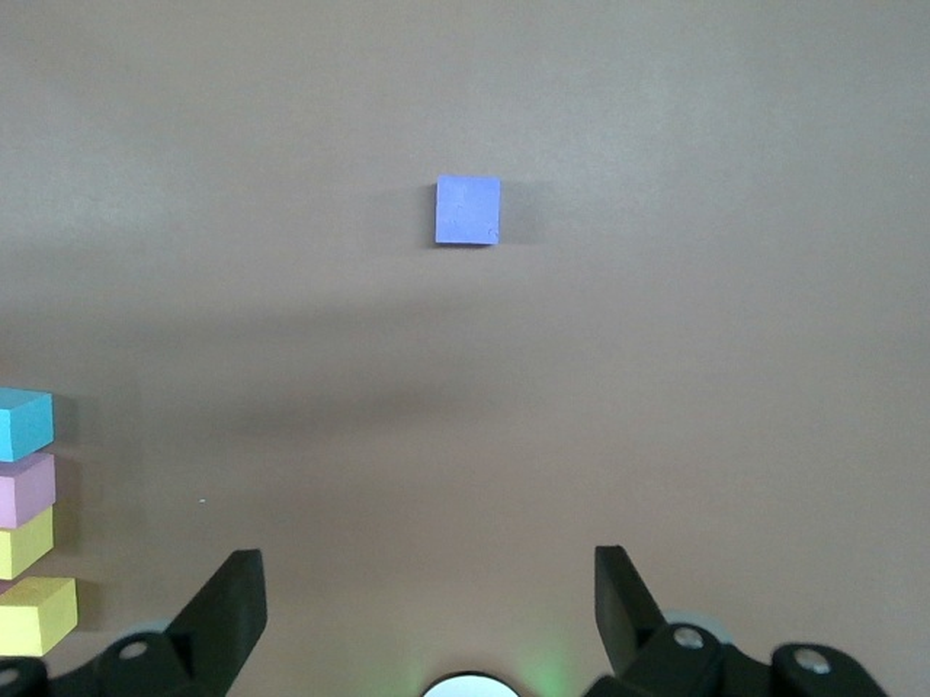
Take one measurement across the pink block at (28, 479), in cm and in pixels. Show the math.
Actual size ~ 7.2 cm
Opposite edges: (28, 456), (28, 520)
Size in the image = 520 - 456 = 64 px
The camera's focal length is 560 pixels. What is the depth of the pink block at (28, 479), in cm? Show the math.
Distance from the camera = focal length * actual size / size in the image = 560 * 7.2 / 64 = 63.0 cm
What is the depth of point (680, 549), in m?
0.669
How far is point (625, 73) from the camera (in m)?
0.554
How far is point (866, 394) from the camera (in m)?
0.621
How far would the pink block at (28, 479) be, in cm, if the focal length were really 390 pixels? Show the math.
Distance from the camera = focal length * actual size / size in the image = 390 * 7.2 / 64 = 43.9 cm
